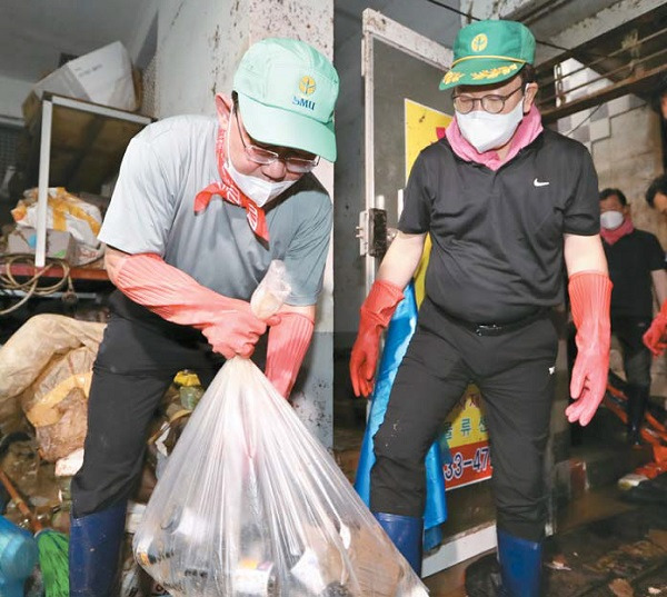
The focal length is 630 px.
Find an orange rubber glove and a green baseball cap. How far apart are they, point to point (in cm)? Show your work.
Orange rubber glove: at (188, 301), depth ~ 125.3 cm
Green baseball cap: at (288, 96), depth ~ 122.4 cm
Gap in the image plane ~ 44.9 cm
Depth gap = 125.3 - 122.4 = 2.9 cm
Straight-line distance = sqrt(gap in the image plane**2 + depth gap**2) = sqrt(44.9**2 + 2.9**2) = 45.0 cm
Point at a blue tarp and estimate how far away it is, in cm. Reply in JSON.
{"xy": [377, 416], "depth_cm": 172.8}
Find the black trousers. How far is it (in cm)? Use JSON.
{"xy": [504, 408], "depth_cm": 156.2}
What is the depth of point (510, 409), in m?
1.55
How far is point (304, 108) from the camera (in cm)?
123.8
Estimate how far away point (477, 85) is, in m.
1.54
